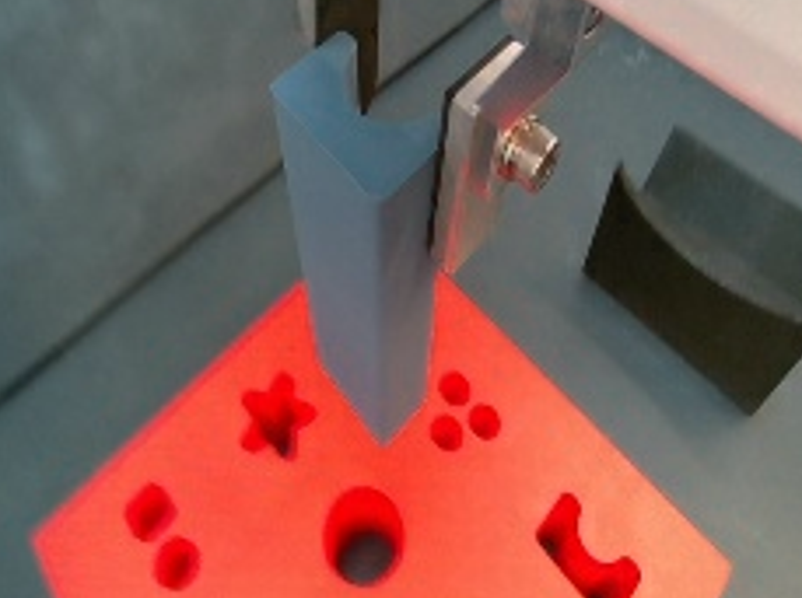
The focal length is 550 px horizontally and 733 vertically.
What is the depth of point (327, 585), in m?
0.244
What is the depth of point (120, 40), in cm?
37.9
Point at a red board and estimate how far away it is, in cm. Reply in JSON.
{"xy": [534, 575], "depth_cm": 24.3}
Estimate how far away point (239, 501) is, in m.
0.264
